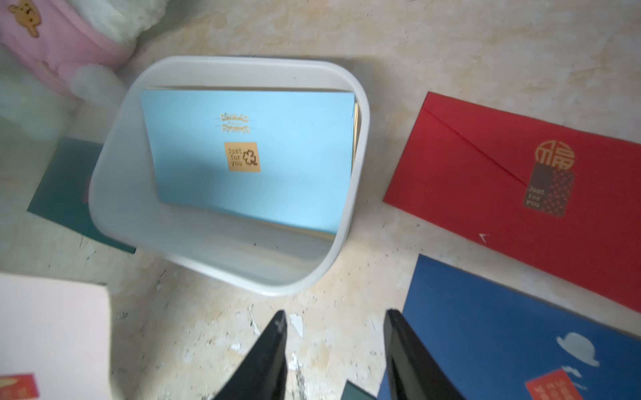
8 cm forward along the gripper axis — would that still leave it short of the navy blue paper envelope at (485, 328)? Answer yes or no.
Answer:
no
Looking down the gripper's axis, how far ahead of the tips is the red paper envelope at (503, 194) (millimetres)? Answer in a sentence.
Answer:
Along the gripper's pointing direction, the red paper envelope at (503, 194) lies ahead of the fingertips by 103 mm.
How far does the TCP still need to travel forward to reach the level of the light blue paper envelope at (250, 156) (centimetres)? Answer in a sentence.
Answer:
Along the gripper's pointing direction, the light blue paper envelope at (250, 156) lies ahead of the fingertips by 13.6 cm.
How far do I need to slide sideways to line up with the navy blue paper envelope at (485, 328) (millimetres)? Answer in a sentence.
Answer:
The horizontal offset in the image from the tool tip to the navy blue paper envelope at (485, 328) is 115 mm to the right.
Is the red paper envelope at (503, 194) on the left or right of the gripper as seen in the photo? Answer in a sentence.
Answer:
In this image, the red paper envelope at (503, 194) sits on the gripper's right.
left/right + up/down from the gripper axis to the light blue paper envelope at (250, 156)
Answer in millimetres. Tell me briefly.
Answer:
Shift 74 mm to the left and 26 mm up.
